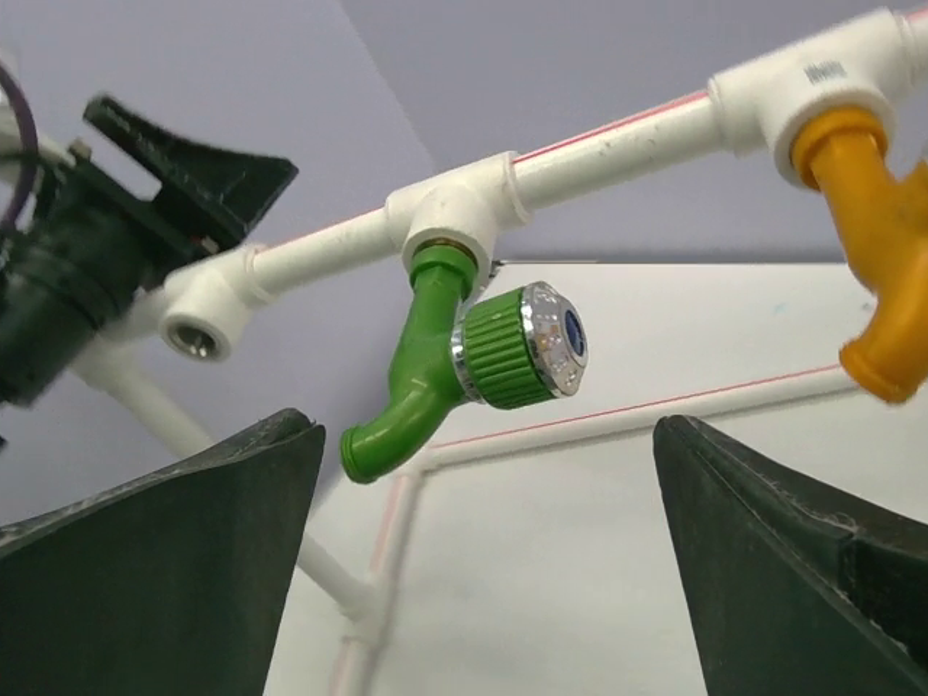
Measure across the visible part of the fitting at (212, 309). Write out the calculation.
Physical span ≈ 5.6 cm
Opposite edges: (158, 330), (264, 291)
Span in the image = √((264 - 158)² + (330 - 291)²) = 113 px
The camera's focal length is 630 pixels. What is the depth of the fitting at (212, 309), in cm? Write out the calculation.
Depth = focal length · physical span / span in the image = 630 · 5.6 / 113 = 31.2 cm
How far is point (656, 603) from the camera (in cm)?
49.8
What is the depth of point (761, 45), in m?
0.577
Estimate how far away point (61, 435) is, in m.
0.586
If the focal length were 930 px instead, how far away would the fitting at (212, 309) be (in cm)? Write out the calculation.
Depth = focal length · physical span / span in the image = 930 · 5.6 / 113 = 46.1 cm
